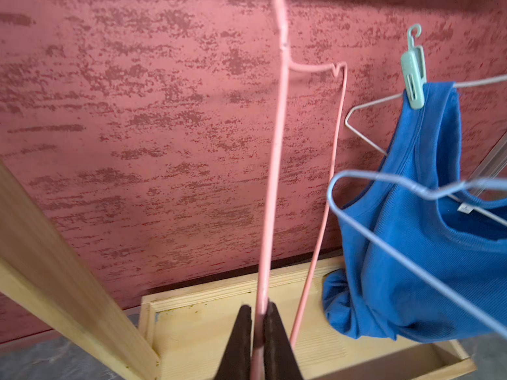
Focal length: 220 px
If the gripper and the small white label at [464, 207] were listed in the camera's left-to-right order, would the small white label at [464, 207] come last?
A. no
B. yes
B

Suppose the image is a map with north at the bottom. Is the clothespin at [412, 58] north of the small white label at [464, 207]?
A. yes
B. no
B

